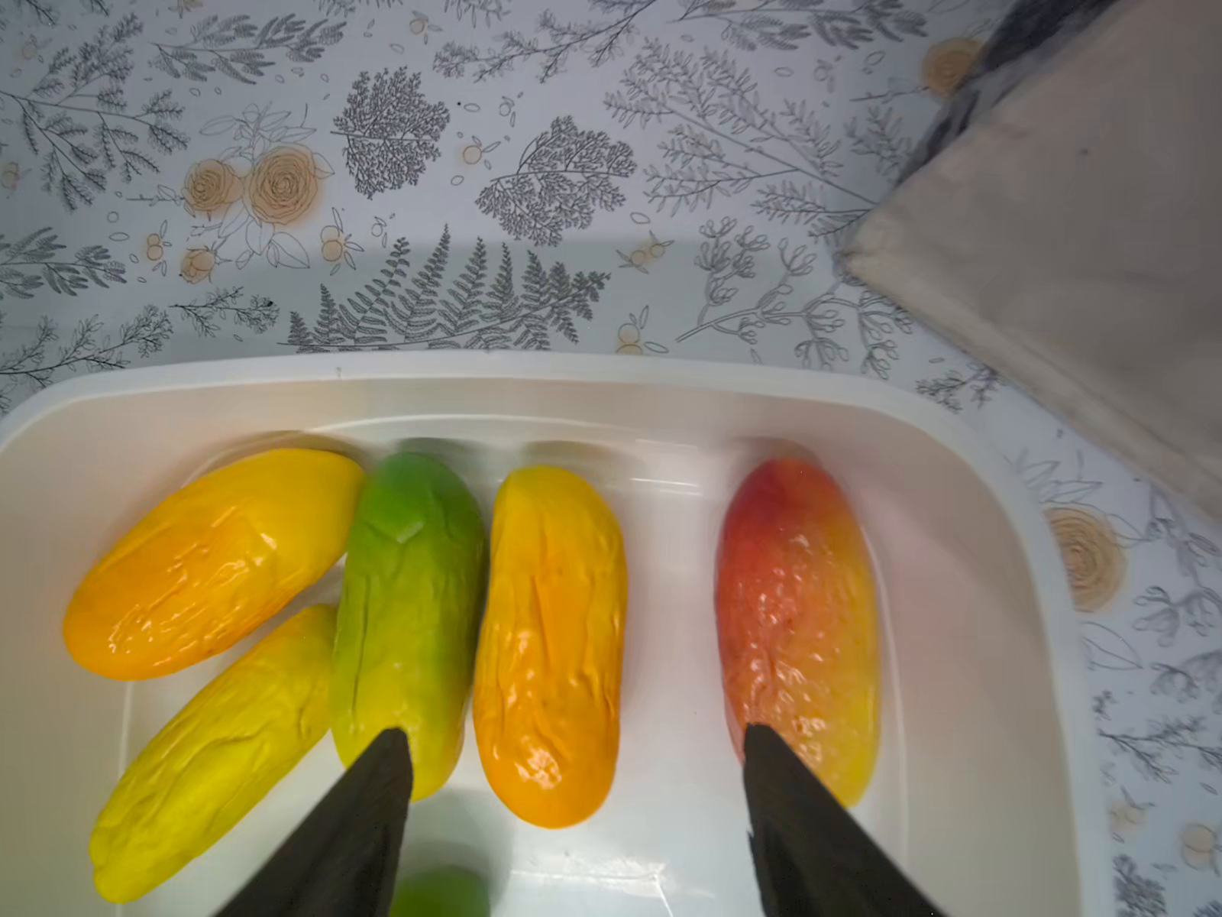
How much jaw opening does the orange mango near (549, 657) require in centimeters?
~4.9 cm.
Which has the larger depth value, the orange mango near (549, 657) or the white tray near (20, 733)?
The white tray.
